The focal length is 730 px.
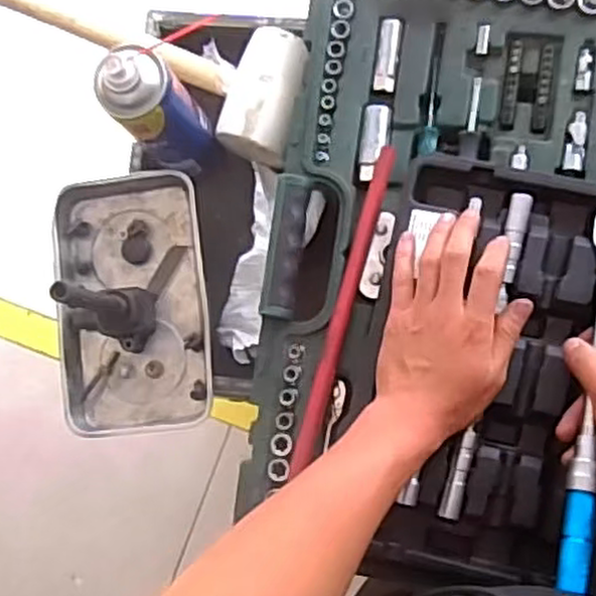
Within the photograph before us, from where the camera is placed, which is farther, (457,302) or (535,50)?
(535,50)

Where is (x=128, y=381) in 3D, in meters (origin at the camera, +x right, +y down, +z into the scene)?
(-0.155, 0.079, 0.695)

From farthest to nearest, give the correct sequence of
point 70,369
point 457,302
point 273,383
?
point 70,369, point 273,383, point 457,302

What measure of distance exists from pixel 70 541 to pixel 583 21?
4.409 feet

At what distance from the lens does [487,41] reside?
64.9 centimetres

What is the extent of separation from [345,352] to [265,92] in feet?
0.833

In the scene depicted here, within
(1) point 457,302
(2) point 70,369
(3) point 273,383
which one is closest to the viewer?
(1) point 457,302

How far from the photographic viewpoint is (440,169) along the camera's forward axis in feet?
1.993

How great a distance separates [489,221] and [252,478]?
0.294 meters

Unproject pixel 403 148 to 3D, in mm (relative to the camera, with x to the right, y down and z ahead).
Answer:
(96, -131, 659)

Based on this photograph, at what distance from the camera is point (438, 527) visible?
1.841 ft

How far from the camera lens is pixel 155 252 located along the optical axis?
2.362ft

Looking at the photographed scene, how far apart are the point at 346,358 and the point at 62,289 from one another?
9.12 inches

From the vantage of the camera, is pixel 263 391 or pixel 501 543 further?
pixel 263 391

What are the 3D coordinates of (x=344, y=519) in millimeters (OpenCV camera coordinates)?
(29, 137, 436)

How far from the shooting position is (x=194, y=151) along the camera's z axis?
2.388 feet

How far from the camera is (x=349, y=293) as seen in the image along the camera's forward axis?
2.063 feet

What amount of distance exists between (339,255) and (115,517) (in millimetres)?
1049

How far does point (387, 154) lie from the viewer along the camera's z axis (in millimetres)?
633

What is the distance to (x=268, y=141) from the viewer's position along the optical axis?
70.0 centimetres

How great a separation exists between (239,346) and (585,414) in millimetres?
325

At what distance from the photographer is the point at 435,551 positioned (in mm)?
562
